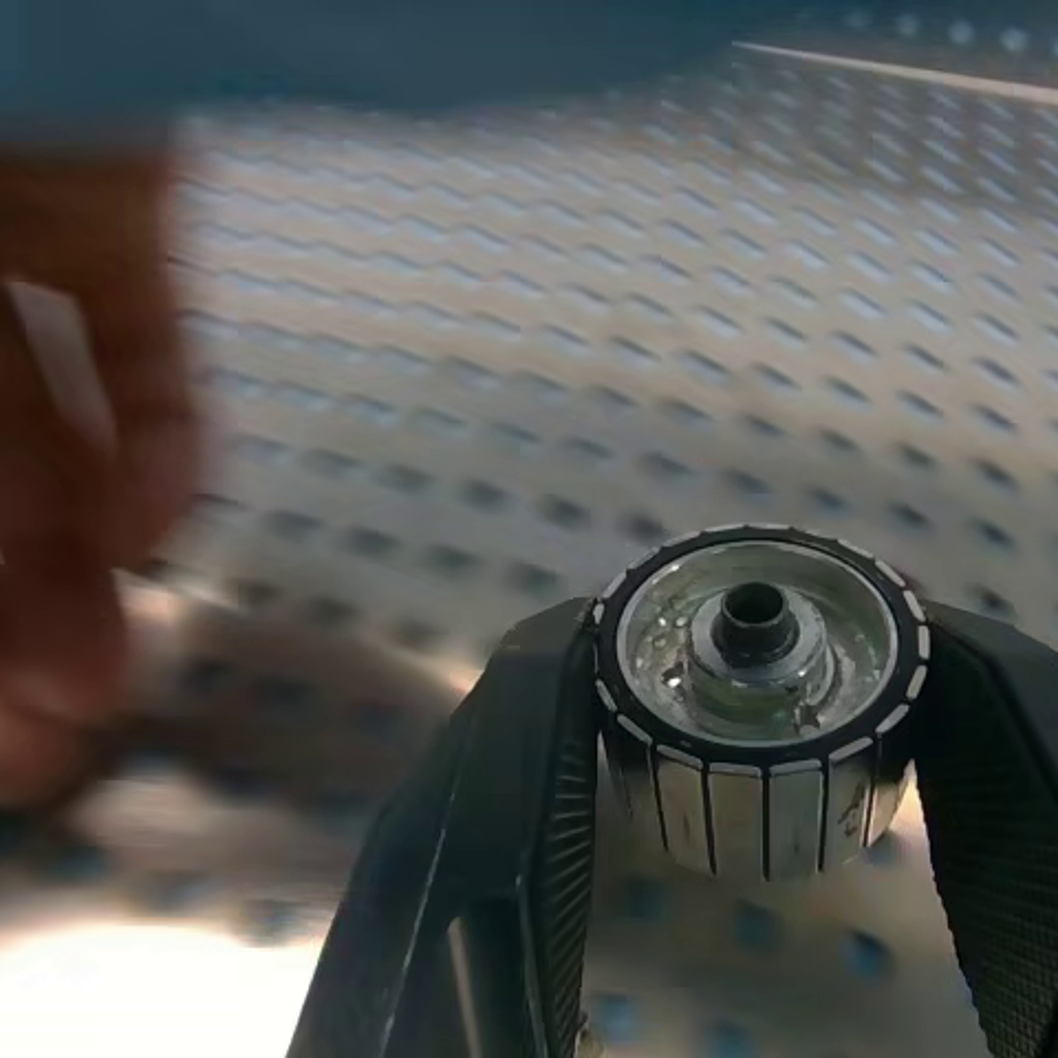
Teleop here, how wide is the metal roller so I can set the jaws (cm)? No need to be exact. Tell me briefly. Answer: 3 cm wide.
